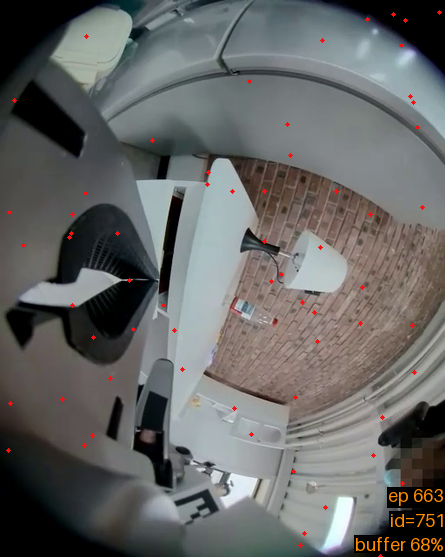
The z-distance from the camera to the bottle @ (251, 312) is 48.3 centimetres.
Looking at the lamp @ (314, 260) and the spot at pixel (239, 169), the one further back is the spot at pixel (239, 169).
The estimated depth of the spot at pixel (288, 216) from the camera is 62.4 centimetres.
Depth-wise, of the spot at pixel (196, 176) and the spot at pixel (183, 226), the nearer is the spot at pixel (183, 226).
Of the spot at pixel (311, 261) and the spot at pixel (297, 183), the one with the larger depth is the spot at pixel (297, 183).
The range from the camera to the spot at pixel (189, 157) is 63.7 centimetres.
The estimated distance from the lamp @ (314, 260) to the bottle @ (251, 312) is 28.2 centimetres.
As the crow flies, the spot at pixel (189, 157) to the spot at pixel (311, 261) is 89.6 centimetres.
